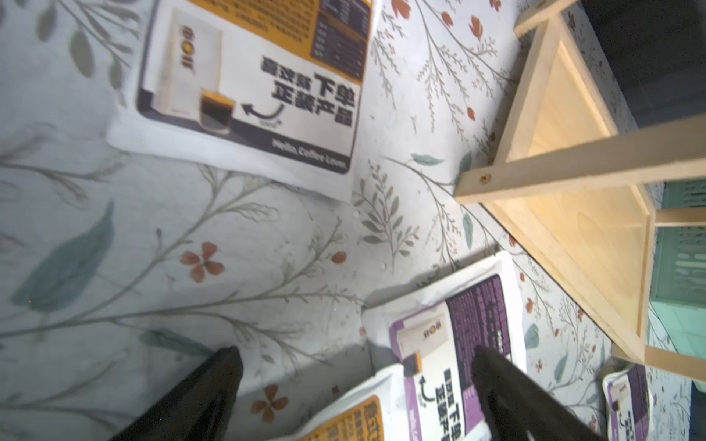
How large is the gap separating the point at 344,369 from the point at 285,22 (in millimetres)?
148

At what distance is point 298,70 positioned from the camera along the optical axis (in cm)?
10.5

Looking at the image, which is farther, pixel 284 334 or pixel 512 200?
pixel 512 200

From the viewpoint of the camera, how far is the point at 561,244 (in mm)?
188

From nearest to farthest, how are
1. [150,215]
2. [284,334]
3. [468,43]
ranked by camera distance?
[150,215], [284,334], [468,43]

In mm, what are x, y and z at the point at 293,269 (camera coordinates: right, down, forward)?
(-27, 21, 112)

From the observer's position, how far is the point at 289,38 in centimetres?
10.2

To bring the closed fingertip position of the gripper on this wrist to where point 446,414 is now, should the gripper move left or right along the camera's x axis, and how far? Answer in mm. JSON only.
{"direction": "right", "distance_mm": 52}

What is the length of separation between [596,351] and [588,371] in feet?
0.081

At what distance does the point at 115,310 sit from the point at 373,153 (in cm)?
12.2

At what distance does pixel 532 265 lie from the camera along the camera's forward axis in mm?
208

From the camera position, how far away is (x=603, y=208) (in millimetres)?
232

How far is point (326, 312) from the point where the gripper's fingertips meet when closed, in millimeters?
28

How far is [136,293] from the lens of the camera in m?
0.085

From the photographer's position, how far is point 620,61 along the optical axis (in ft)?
1.153

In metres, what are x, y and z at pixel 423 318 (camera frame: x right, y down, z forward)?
(0.038, 0.051, 0.136)

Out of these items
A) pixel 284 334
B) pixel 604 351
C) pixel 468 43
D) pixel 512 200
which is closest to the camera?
pixel 284 334

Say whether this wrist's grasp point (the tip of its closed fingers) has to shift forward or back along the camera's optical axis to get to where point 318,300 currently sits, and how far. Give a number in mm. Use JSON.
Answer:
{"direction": "forward", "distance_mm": 21}

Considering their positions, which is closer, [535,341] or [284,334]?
[284,334]

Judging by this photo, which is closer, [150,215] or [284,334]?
[150,215]

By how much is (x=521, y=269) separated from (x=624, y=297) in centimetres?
14.8

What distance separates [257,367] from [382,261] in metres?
0.074

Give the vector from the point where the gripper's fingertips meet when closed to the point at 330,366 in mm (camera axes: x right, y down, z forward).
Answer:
(-11, 15, 23)

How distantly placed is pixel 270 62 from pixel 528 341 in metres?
0.252

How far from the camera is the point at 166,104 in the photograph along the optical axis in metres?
0.085

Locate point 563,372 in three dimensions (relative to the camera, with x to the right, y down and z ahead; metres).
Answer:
(0.193, 0.130, 0.226)

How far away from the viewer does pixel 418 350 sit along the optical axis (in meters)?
0.131
